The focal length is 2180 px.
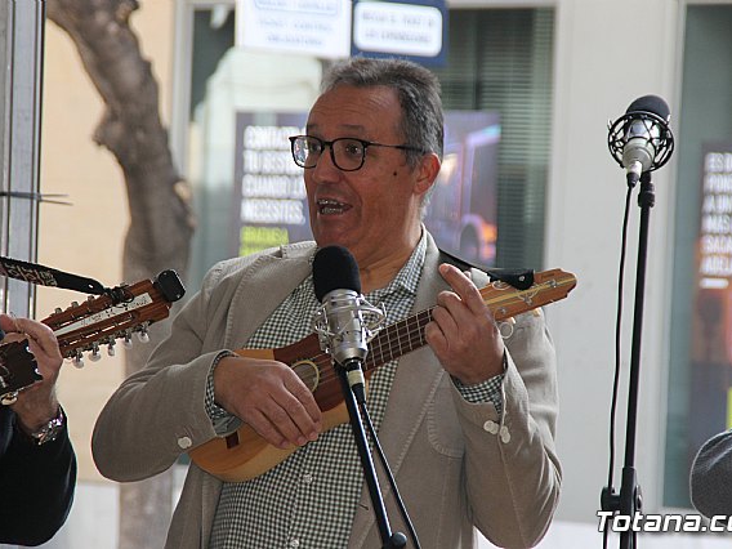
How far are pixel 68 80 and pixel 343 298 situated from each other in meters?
7.46

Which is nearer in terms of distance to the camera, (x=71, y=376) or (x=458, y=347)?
(x=458, y=347)

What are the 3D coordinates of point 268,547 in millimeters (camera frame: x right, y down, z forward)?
(-202, 565, 4526)

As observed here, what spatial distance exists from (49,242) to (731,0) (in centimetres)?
354

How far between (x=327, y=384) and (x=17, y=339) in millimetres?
749

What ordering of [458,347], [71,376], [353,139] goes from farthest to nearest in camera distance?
[71,376] → [353,139] → [458,347]

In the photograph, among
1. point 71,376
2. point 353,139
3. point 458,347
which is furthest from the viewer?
point 71,376

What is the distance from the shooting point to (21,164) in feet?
19.9

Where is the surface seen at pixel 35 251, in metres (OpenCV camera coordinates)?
(-0.95, -0.06, 6.27)

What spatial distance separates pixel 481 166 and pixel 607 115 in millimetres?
838

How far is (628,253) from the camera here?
10420 mm

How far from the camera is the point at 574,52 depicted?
10.9m

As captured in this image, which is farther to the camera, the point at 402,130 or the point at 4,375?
the point at 402,130

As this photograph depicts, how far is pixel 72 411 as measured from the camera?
33.7 ft

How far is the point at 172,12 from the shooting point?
11.6 metres

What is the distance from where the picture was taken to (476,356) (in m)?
4.07

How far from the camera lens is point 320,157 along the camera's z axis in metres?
4.91

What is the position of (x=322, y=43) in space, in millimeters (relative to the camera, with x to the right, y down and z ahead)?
(-184, -984, 9294)

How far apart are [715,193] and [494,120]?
129cm

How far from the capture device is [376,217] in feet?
16.2

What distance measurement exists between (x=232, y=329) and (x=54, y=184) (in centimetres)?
633

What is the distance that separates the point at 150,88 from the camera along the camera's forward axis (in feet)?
30.1

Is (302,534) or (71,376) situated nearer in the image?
(302,534)
